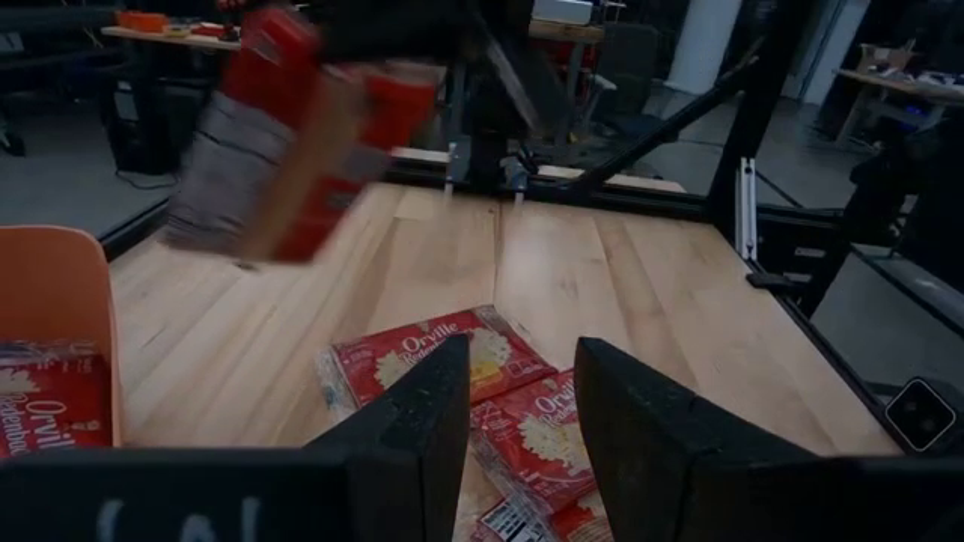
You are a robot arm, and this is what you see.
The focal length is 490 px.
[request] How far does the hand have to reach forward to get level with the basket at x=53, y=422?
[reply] 13.6 cm
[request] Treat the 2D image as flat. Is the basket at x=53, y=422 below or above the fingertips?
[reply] below
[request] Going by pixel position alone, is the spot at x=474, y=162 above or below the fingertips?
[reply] above
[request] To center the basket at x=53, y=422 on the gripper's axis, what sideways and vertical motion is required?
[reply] 26.0 cm left, then 12.0 cm down
